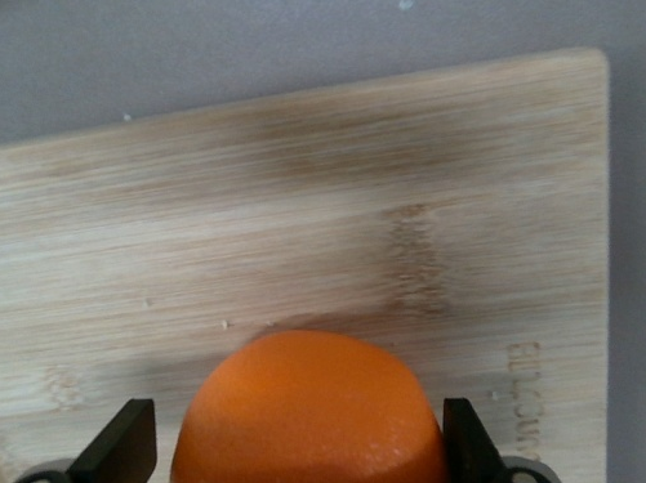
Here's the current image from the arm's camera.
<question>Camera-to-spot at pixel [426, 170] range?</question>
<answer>138 mm</answer>
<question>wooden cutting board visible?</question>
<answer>yes</answer>
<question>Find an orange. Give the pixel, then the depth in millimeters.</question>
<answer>[311, 433], 118 mm</answer>
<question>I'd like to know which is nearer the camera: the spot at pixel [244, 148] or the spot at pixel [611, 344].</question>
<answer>the spot at pixel [244, 148]</answer>
